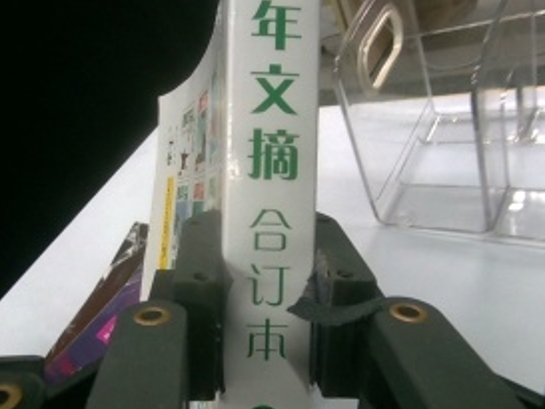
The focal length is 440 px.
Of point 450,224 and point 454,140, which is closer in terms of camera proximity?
point 450,224

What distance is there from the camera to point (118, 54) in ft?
5.00

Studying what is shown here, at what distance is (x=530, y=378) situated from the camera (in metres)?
0.23

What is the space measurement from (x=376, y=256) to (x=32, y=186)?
1266 millimetres

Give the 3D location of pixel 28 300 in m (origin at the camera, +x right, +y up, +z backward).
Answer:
(-0.285, -0.112, -0.474)

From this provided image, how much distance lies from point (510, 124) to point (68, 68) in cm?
136.6

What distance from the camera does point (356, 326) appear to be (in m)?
0.08

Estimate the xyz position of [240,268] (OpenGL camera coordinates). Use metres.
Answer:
(-0.006, -0.013, -0.085)

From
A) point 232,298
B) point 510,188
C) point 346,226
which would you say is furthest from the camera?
point 346,226

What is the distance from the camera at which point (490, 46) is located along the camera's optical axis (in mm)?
254

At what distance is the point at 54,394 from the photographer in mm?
59

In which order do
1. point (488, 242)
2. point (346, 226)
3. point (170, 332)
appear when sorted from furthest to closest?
1. point (346, 226)
2. point (488, 242)
3. point (170, 332)

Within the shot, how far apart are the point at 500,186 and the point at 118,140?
4.802 feet

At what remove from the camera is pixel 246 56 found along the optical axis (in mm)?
87

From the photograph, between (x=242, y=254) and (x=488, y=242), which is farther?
(x=488, y=242)

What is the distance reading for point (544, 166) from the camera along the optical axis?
34.1 centimetres

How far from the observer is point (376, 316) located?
7.3 cm

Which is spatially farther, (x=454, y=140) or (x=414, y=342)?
(x=454, y=140)

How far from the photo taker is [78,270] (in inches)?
18.83

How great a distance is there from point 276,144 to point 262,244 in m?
0.02

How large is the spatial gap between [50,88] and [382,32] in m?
1.28

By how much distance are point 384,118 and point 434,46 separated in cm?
9.1

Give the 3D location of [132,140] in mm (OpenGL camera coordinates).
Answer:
(-539, 246, -1623)
